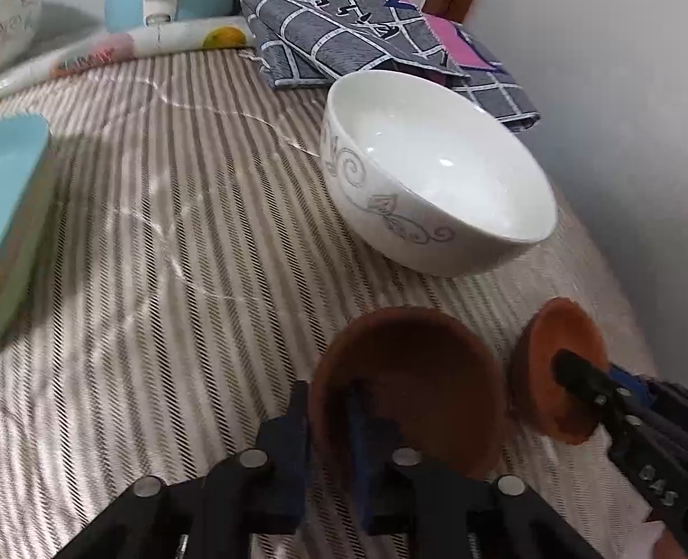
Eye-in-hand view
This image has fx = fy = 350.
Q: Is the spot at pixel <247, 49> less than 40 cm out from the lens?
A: yes
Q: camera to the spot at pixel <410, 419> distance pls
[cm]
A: Somewhere near 12.9 cm.
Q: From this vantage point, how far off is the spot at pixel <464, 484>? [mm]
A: 64 mm.
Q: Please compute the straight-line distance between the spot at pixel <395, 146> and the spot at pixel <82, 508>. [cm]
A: I'd say 22.8 cm.
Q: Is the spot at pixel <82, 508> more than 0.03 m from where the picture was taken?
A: yes
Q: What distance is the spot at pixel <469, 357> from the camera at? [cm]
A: It's 12.2 cm away.
